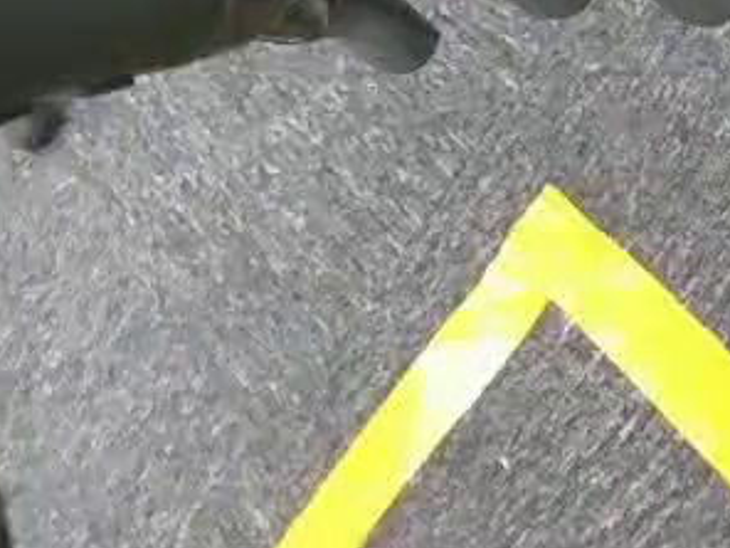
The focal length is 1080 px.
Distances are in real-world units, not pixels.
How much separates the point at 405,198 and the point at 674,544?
0.33 meters

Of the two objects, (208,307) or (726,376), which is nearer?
(726,376)

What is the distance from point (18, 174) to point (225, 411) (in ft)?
1.37

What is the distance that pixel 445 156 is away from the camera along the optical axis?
79.7 cm

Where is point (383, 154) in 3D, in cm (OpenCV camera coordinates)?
(1.8, -9.2, 84.2)

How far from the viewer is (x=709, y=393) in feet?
2.05

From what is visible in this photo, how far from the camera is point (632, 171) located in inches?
26.92

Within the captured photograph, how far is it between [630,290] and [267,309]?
34.1 centimetres

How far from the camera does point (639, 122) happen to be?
2.247ft

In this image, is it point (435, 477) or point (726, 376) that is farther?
point (435, 477)

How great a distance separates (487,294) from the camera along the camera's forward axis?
0.75 metres

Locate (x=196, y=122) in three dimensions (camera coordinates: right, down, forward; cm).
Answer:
(-14.5, -13.5, 100.8)

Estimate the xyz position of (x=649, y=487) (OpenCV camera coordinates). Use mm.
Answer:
(177, 133, 644)

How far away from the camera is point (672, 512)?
63.1 centimetres

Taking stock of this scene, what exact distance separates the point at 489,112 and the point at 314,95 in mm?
185

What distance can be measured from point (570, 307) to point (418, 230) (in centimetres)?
15.0

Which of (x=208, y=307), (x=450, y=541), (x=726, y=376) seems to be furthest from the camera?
(x=208, y=307)

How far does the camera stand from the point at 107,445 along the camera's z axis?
1.03m

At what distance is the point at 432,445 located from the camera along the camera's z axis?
2.527 ft

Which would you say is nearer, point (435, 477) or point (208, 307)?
point (435, 477)

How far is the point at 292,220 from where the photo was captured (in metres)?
0.90

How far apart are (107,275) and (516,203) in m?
0.47

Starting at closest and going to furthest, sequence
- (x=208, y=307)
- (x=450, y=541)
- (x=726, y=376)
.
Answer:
(x=726, y=376), (x=450, y=541), (x=208, y=307)
